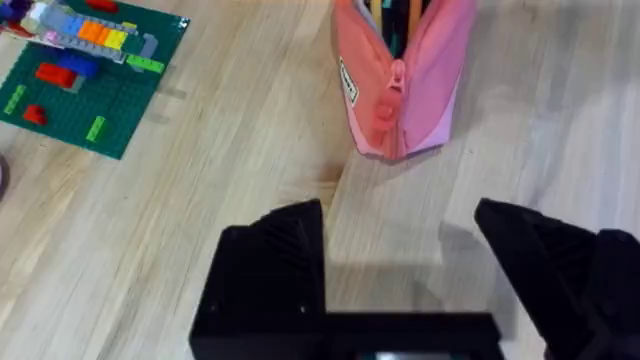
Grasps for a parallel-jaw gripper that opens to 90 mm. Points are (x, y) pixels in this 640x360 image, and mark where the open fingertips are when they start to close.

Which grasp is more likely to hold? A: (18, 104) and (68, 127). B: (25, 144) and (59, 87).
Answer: A

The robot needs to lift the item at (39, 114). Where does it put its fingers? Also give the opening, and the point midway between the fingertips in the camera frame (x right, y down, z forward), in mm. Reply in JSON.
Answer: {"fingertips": [[29, 133], [54, 101]], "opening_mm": 38, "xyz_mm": [-268, -65, 355]}

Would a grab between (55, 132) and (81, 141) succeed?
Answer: No

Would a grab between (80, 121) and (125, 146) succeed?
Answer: Yes

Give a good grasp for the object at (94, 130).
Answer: [[91, 156], [112, 110]]

